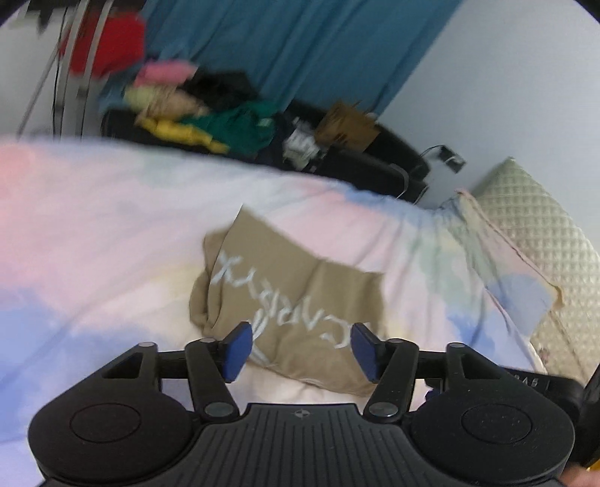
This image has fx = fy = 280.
- Range to the quilted pillow at pixel (543, 239) in cm? Number only.
= 92
- How far from the quilted pillow at pixel (543, 239) is the brown paper bag at pixel (346, 125) in cm? Number only.
= 117
- What's nearer the camera in this picture, the blue curtain at pixel (300, 49) or point (102, 182)?
= point (102, 182)
- Can you tell how far the brown paper bag at pixel (346, 125) is from the camera in cm? Number only.
= 139
- Tell me which of the pastel bed sheet at pixel (93, 232) and point (106, 127) sits nearer to the lens.
= pastel bed sheet at pixel (93, 232)
- Which of the two, point (210, 141) or point (314, 136), is further from the camera?
= point (314, 136)
- please estimate depth for point (333, 374)
I need it in cm. Number only.
= 31
